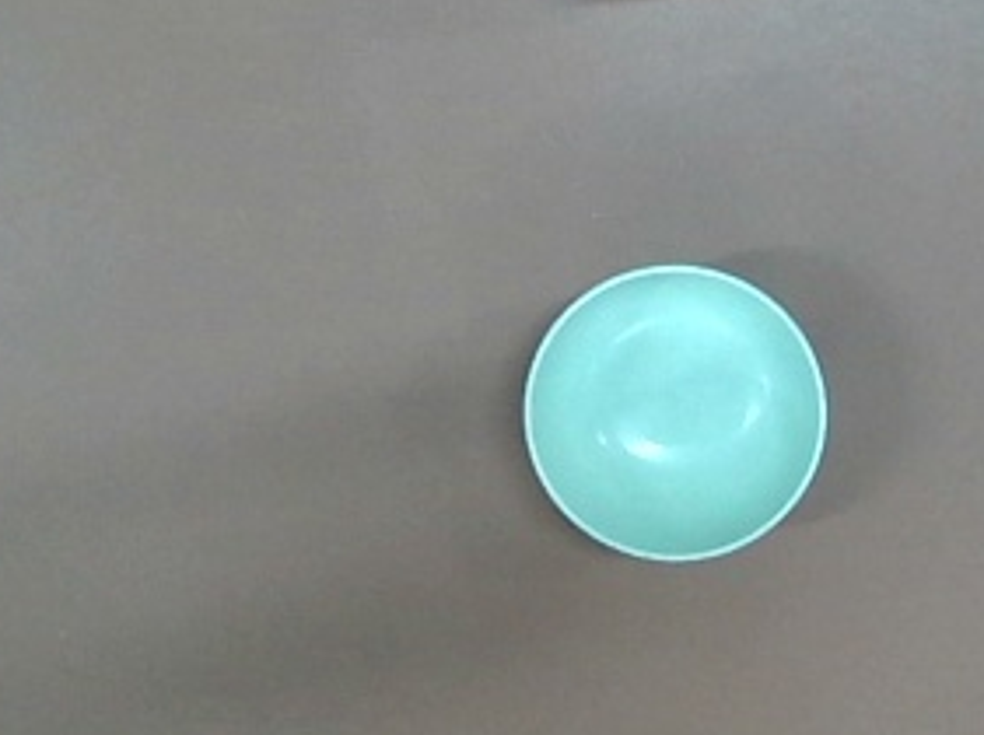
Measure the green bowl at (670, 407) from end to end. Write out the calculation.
Physical size ~ 13.5 cm
Edges: (570, 518), (778, 310)
Size in pixels = sqrt((778 - 570)**2 + (518 - 310)**2) = 294 px
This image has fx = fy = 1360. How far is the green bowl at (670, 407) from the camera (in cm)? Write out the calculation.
Distance from the camera = focal length * physical size / size in pixels = 1360 * 13.5 / 294 = 62.4 cm
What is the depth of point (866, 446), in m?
0.649
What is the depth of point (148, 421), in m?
0.658
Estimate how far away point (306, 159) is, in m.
0.633
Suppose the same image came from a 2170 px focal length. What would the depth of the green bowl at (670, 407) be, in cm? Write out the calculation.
Distance from the camera = focal length * physical size / size in pixels = 2170 * 13.5 / 294 = 99.6 cm
